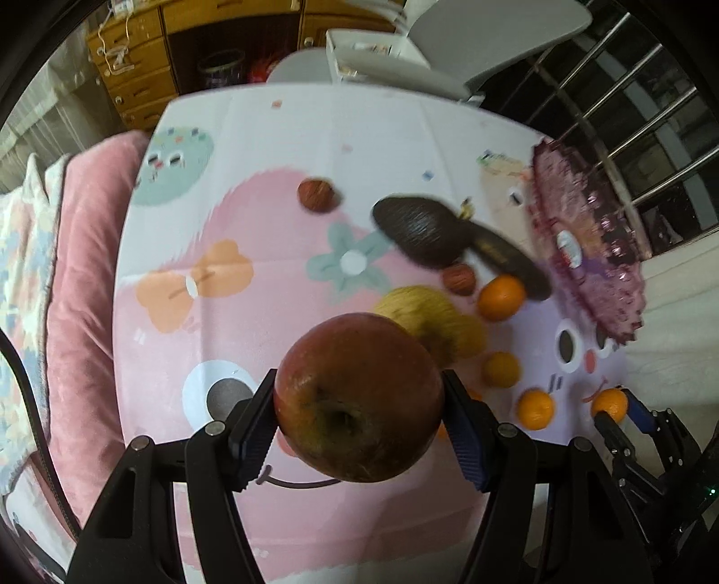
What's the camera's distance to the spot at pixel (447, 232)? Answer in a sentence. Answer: The camera is separated from the spot at pixel (447, 232) by 203 millimeters.
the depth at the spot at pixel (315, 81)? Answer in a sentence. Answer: The camera sees the spot at pixel (315, 81) at a depth of 538 millimeters.
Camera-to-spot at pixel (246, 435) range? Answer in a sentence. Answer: Seen from the camera, the spot at pixel (246, 435) lies at a depth of 73 millimeters.
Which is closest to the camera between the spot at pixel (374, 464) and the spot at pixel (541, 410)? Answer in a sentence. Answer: Looking at the spot at pixel (374, 464) and the spot at pixel (541, 410), what sits nearer the lens is the spot at pixel (374, 464).
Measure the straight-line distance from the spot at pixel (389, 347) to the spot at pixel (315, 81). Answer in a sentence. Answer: The real-world distance between the spot at pixel (389, 347) and the spot at pixel (315, 81) is approximately 755 millimeters.
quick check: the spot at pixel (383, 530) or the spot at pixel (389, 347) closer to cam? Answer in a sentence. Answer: Depth-wise, of the spot at pixel (383, 530) and the spot at pixel (389, 347), the nearer is the spot at pixel (389, 347).
